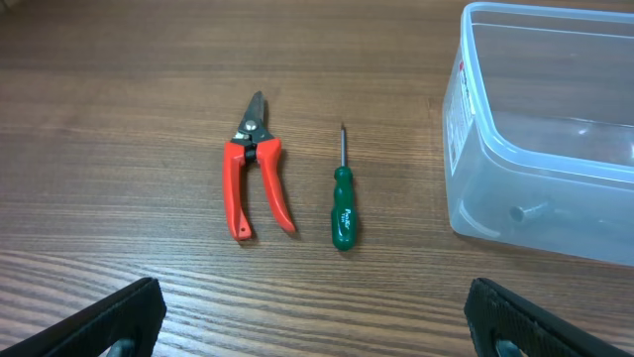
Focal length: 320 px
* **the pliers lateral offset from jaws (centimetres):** 5.6 left
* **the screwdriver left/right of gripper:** right
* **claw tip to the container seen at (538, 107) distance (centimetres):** 33.3
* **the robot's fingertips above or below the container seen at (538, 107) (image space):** below
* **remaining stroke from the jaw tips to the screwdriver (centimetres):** 12.9
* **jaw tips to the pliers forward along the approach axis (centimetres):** 19.9
